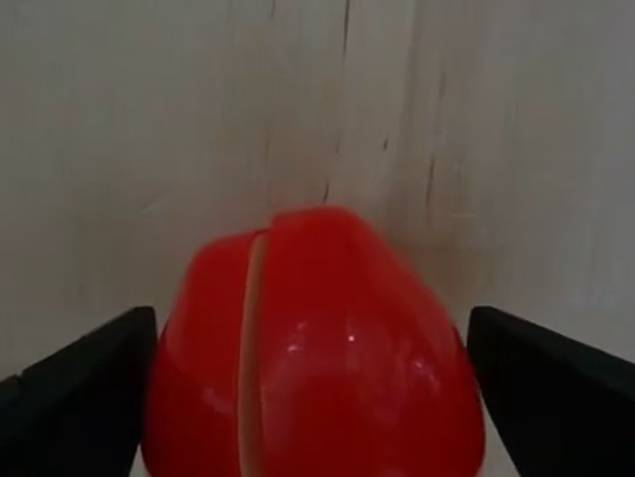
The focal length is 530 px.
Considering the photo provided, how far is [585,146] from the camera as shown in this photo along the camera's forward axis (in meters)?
0.120

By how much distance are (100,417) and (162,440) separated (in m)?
0.010

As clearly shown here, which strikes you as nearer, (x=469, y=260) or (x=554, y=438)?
(x=554, y=438)

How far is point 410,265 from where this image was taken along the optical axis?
0.120 m

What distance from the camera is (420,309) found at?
0.081m

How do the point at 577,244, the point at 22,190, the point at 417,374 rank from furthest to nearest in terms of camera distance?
1. the point at 577,244
2. the point at 22,190
3. the point at 417,374

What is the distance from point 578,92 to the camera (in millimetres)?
117

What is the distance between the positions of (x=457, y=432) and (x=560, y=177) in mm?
69

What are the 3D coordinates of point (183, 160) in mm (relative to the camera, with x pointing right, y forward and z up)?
(-28, 107, 16)

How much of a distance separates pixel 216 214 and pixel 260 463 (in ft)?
0.180

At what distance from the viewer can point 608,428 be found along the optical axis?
2.87 inches

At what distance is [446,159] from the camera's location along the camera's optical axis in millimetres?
116

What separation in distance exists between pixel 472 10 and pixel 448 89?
1.6cm

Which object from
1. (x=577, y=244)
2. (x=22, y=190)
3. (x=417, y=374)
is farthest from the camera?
(x=577, y=244)

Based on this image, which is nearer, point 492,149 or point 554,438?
point 554,438

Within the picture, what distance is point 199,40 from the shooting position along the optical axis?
4.02 inches

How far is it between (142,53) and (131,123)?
1.4 centimetres

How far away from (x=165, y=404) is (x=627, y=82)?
11.3cm

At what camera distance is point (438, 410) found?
7.5 cm

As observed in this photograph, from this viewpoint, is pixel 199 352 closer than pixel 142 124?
Yes

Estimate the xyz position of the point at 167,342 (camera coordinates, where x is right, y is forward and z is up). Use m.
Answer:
(-0.023, 0.079, -0.016)

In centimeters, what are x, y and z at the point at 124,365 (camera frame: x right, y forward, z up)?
(-3.2, 8.4, -2.1)

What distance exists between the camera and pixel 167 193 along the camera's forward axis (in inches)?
4.25
